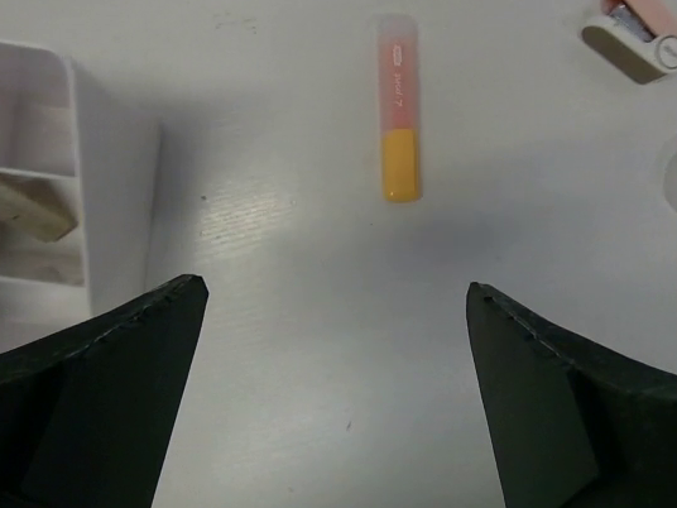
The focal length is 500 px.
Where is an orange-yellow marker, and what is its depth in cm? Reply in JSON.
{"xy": [398, 70], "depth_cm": 32.3}
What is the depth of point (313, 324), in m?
0.33
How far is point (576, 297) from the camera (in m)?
0.34
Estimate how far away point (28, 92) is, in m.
0.27
